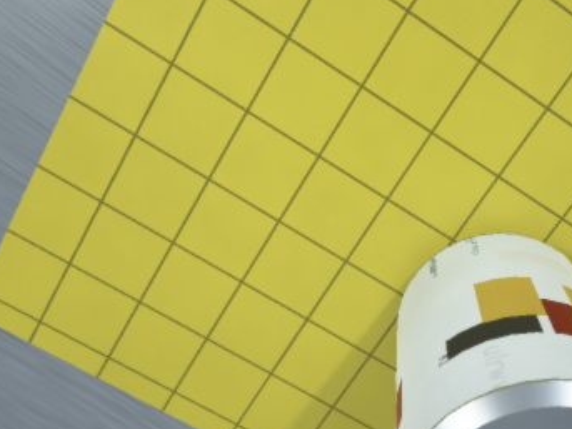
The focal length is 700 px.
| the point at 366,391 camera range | 272 millimetres. |
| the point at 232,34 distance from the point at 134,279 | 98 millimetres. |
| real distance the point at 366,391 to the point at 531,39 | 146 millimetres. |
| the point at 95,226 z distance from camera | 269 millimetres. |
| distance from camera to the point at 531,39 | 224 millimetres. |
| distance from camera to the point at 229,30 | 240 millimetres. |
